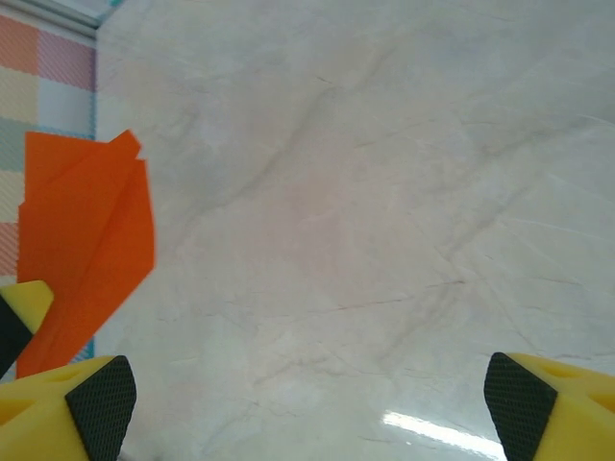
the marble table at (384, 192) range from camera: 28 centimeters
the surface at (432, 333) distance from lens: 25 centimeters
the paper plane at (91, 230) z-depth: 27 centimeters
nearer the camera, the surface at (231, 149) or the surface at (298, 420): the surface at (298, 420)
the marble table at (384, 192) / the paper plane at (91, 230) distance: 22 centimeters
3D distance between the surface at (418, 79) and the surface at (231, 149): 21 centimeters
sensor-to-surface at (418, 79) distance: 26 centimeters
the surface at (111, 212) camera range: 28 centimeters
